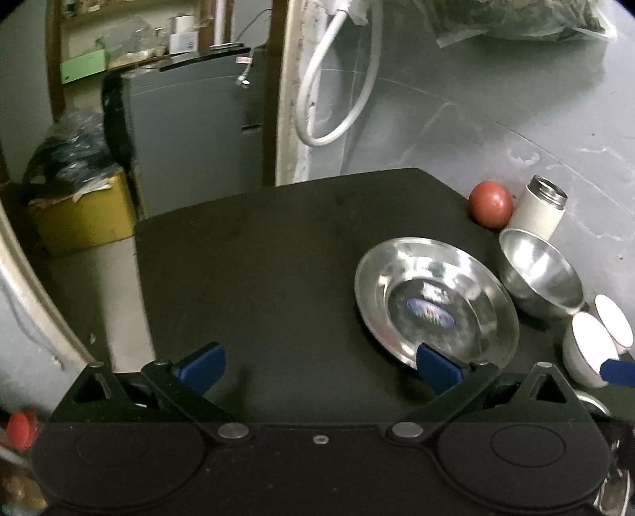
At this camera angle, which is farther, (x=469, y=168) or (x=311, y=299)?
(x=469, y=168)

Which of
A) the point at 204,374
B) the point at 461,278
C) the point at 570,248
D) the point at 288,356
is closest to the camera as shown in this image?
the point at 204,374

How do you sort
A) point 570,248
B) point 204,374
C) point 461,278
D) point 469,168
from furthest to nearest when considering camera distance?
point 469,168, point 570,248, point 461,278, point 204,374

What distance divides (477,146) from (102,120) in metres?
1.521

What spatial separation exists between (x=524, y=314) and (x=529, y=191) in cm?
16.3

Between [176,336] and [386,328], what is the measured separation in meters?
0.166

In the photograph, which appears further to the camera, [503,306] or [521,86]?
[521,86]

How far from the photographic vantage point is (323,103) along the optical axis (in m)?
0.587

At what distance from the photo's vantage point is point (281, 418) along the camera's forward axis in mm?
182

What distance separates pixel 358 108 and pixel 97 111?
1357mm

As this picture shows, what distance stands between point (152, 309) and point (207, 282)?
5.7 centimetres

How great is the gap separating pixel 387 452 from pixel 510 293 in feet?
0.889

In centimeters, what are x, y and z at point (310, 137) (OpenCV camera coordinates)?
(-2.2, -25.4, 51.9)

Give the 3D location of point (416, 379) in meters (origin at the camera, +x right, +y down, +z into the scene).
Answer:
(0.073, 0.081, 0.213)

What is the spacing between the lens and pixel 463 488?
3.9 cm

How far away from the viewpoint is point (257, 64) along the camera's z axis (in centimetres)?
70.5

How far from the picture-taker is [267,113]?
67.2 centimetres

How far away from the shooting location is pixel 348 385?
0.206 m

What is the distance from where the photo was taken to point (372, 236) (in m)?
0.335

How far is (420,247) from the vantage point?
291mm

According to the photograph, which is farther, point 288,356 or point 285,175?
point 285,175

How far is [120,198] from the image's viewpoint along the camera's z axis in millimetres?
1156

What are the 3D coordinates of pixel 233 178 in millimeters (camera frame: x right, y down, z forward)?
(-320, -341, 1005)
